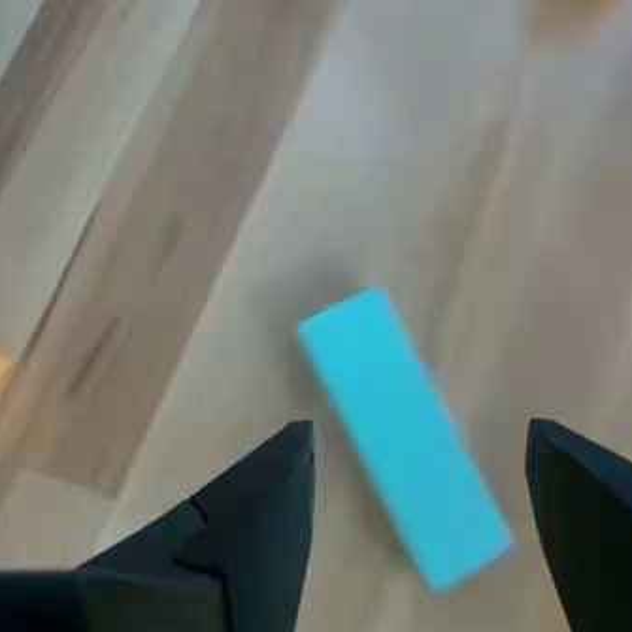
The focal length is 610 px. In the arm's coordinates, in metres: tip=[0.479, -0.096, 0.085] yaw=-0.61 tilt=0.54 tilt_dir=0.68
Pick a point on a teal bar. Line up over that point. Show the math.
Teal bar: at (404, 438)
Where the gripper would land: (365, 443)
Offset right in the picture ~ 0.012 m
Offset up in the picture ~ 0.001 m
Picture right, in the arm's axes = (cos(yaw), sin(yaw)) = (cos(-0.61), sin(-0.61)) = (0.820, -0.573)
Picture up, in the arm's axes = (-sin(yaw), cos(yaw)) = (0.573, 0.820)
Move = offset right * picture right + offset up * picture up = 0.012 * (0.820, -0.573) + 0.001 * (0.573, 0.820) = (0.010, -0.006) m
Target = tip + move = (0.479, -0.096) + (0.010, -0.006) = (0.489, -0.102) m
Length of the move = sqrt(0.010**2 + (-0.006)**2) = 0.012 m
Lined up to begin with (within 0.02 m)? 0.012 < 0.02, so yes
